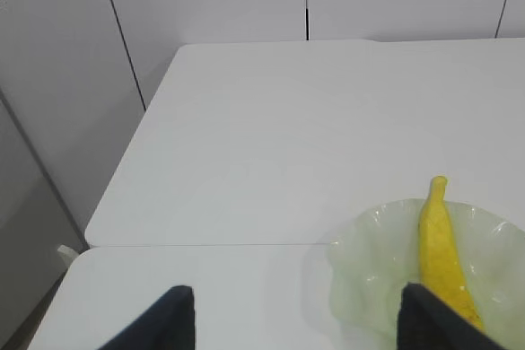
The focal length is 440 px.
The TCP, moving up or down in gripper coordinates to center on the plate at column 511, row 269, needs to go 15 centimetres down.
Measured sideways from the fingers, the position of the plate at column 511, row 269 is 22 centimetres right.
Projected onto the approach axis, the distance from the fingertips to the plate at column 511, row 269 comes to 29 centimetres.
